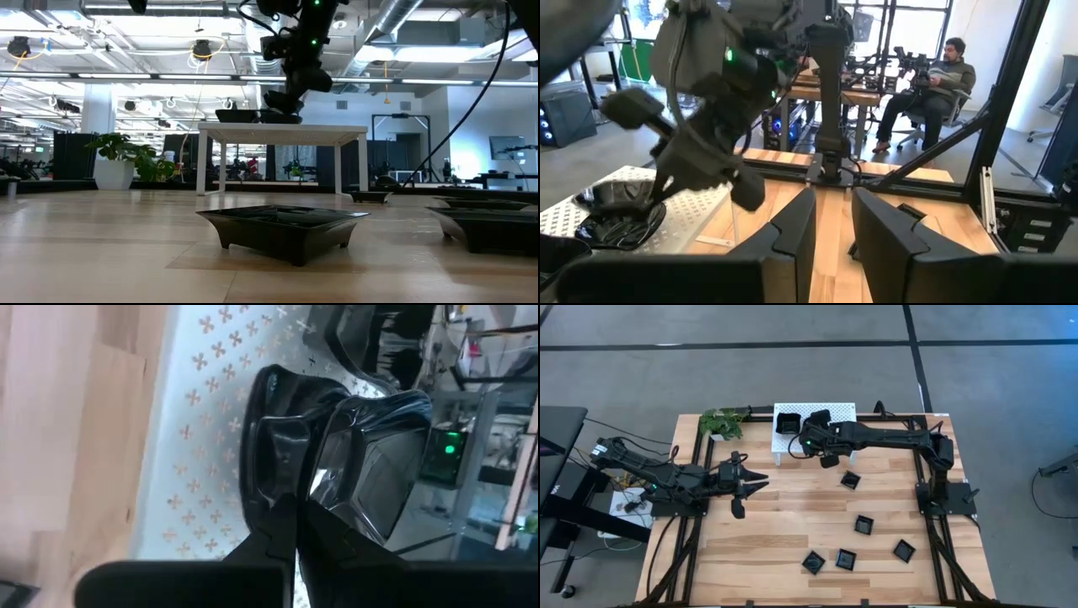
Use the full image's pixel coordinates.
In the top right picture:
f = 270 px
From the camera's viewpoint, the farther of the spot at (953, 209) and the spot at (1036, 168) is the spot at (1036, 168).
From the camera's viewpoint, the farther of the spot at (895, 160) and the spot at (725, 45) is the spot at (895, 160).
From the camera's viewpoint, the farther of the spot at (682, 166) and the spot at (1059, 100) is the spot at (1059, 100).
